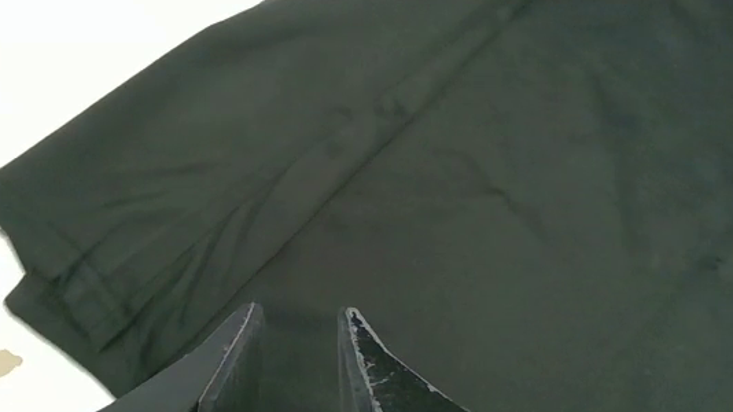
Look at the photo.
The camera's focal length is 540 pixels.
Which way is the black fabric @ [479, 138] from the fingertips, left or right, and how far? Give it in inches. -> right 3.2 in
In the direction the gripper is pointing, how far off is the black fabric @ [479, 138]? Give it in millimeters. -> around 121 mm
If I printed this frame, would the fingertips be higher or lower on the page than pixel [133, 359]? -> higher
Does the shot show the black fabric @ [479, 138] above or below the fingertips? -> above
